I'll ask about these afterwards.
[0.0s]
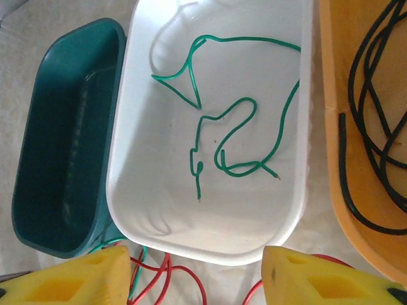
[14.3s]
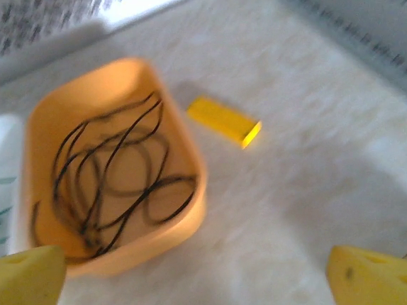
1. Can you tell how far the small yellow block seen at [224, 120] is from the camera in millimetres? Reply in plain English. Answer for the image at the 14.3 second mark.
Roughly 321 millimeters.
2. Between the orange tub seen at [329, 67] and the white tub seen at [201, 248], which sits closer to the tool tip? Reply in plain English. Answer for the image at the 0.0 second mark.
That would be the white tub.
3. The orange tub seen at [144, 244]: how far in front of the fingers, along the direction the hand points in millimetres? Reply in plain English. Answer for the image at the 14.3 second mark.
Close to 92 millimeters.
